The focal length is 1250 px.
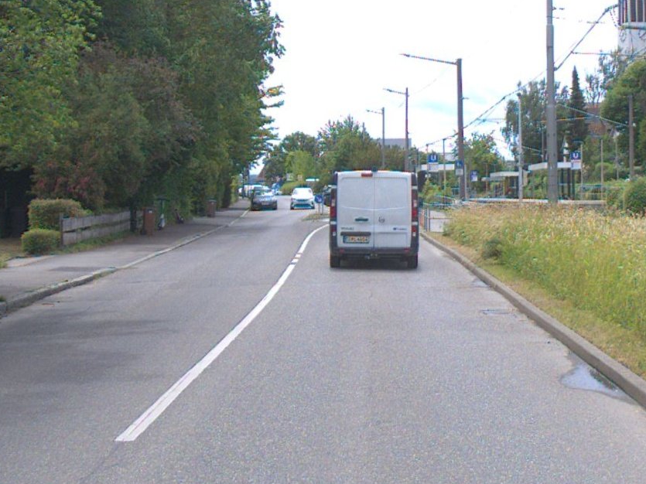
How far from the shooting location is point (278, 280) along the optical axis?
21.7 metres

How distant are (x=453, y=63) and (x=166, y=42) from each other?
32.0m

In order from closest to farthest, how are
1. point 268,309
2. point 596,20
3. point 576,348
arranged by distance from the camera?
1. point 576,348
2. point 268,309
3. point 596,20

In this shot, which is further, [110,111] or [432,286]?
[110,111]

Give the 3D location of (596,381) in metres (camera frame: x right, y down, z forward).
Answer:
(2.28, 1.11, 10.34)

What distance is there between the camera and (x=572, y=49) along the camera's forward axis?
39916 millimetres

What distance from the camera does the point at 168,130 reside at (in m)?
38.2

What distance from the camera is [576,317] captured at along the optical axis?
46.3 ft

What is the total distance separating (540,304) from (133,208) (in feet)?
99.6

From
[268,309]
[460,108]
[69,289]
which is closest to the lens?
[268,309]

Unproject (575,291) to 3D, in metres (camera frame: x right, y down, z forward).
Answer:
(3.41, 0.64, 16.70)

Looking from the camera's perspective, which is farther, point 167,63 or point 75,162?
point 167,63

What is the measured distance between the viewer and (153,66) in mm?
39243

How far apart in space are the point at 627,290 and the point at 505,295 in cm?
474

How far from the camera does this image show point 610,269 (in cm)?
1567

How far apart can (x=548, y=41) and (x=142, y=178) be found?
14012mm

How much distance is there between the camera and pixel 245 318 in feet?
50.4

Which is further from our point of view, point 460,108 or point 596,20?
point 460,108

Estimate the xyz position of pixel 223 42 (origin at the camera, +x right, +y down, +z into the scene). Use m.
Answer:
(-3.92, -7.44, 49.11)

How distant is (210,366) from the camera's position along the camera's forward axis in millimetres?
11142

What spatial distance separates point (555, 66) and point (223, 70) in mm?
15000

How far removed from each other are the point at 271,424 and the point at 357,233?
53.6 feet

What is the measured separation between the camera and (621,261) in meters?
17.6
